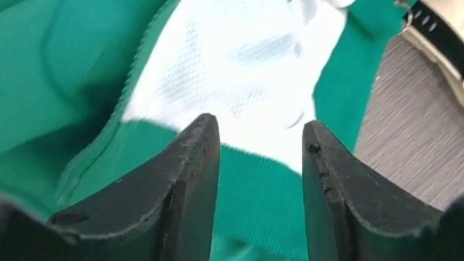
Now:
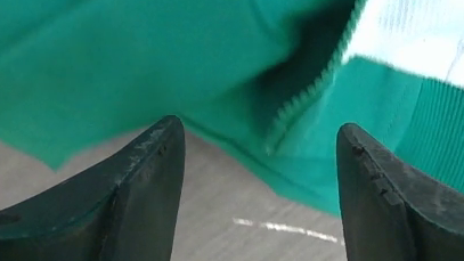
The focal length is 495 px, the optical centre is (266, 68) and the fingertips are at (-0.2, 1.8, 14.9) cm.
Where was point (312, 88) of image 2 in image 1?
[95, 141]
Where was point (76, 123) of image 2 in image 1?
out of view
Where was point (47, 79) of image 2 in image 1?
out of view
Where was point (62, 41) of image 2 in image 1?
out of view
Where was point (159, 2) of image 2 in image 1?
out of view
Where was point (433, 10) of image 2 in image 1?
[204, 83]
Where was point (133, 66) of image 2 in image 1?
out of view
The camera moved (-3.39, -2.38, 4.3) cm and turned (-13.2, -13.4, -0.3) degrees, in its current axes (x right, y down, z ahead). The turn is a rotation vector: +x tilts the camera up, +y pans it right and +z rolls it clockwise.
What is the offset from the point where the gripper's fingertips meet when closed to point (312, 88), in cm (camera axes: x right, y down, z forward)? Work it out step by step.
In image 1: (95, 141)
Lens distortion: small
Corrected for the turn = (95, 141) rotated by (13.2, 13.4, 0.3) degrees = (218, 25)
Parallax in x = 218 - 312 = -94 px
Pixels from centre = 218 - 266 = -48 px
Depth = (focal length * move right - pixels from centre * move ahead) / parallax = (495 * (-3.39) - (-48) * 4.3) / (-94) = (-1678.05 - (-206.4)) / (-94) = -1471.65 / (-94) = 15.7 cm
Right of the camera = (x - centre x) * depth / focal length = (312 - 266) * 15.7 / 495 = 1.5 cm
Down from the camera = (y - centre y) * depth / focal length = (88 - 68) * 15.7 / 495 = 0.6 cm
From the fingertips = (right, down, depth) - fingertips = (1.5, 0.6, 15.7) - (-0.2, 1.8, 14.9) = (1.7, -1.2, 0.8) cm
Would closing now pinch that exact spot? maybe
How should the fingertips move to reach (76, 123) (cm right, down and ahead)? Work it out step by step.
In image 1: out of view, so can't triangulate
Depth by eye ≈ 15.1 cm
Right of the camera = (x - centre x) * depth / focal length = (76 - 266) * 15.1 / 495 = -5.8 cm
Down from the camera = (y - centre y) * depth / focal length = (123 - 68) * 15.1 / 495 = 1.7 cm
From the fingertips = (right, down, depth) - fingertips = (-5.8, 1.7, 15.1) - (-0.2, 1.8, 14.9) = (-5.6, -0.1, 0.2) cm
Would closing now pinch that exact spot? no
